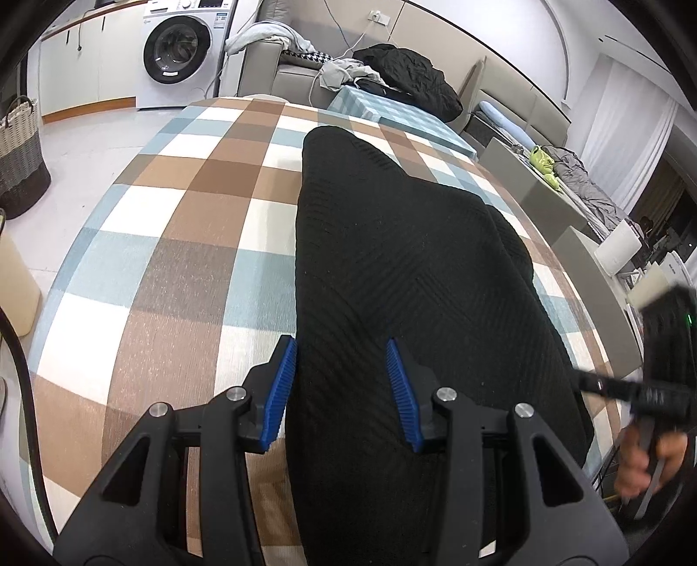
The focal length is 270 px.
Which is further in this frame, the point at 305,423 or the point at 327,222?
the point at 327,222

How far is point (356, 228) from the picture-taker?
0.202m

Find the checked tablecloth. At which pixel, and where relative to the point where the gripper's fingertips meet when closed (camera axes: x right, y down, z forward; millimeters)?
[174,261], offset (-123, -45, 39)

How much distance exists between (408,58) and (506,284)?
1.974 metres

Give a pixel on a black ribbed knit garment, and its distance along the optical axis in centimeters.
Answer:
[392,270], 19.1 centimeters

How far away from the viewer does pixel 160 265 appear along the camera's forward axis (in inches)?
6.41

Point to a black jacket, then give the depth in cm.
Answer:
(409, 78), 140.2 cm

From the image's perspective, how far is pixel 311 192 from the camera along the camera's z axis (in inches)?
8.41

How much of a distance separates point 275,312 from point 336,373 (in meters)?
0.067

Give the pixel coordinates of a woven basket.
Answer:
(17,152)

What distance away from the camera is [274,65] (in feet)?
3.874

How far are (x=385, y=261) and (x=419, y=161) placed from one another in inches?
13.67

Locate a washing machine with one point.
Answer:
(174, 52)

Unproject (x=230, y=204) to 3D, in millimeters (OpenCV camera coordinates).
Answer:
(-102, -65, 225)

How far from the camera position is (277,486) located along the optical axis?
103 millimetres

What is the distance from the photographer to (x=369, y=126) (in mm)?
502

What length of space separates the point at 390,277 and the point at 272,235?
0.104 metres

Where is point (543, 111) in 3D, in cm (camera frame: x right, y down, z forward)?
(270.4, -219.6, 230.3)

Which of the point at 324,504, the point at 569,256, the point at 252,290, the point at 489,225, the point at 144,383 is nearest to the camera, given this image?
the point at 324,504

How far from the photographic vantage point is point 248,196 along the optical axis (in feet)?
0.785

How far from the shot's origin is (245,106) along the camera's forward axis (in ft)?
1.308

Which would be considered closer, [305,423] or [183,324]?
[305,423]
